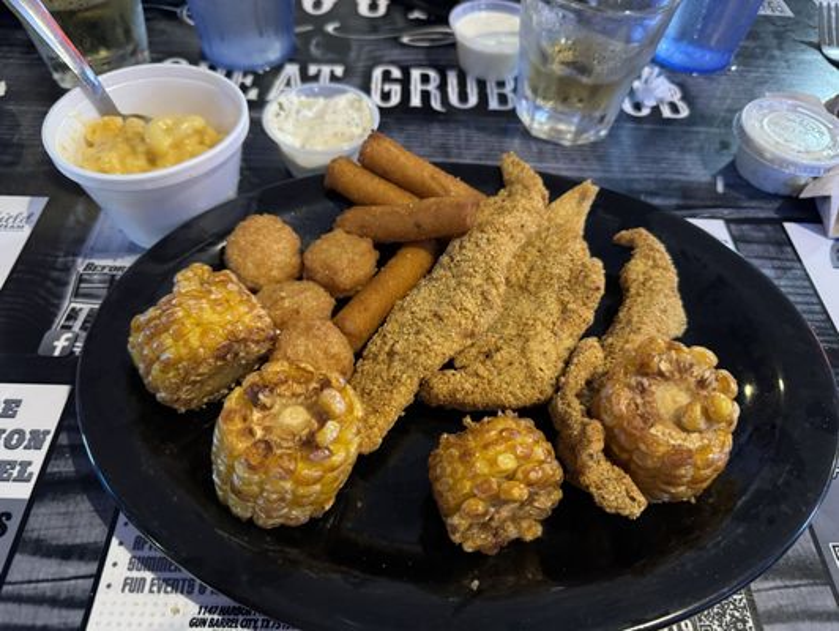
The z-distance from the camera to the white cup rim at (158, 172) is 16.4 inches.
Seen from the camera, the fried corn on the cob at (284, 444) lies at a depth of 13.0 inches.
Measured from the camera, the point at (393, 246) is 17.7 inches away.
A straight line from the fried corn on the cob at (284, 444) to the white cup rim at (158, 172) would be 6.3 inches long.
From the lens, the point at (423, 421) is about 15.2 inches away.
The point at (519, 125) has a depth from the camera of 22.8 inches.
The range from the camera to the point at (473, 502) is 12.9 inches.
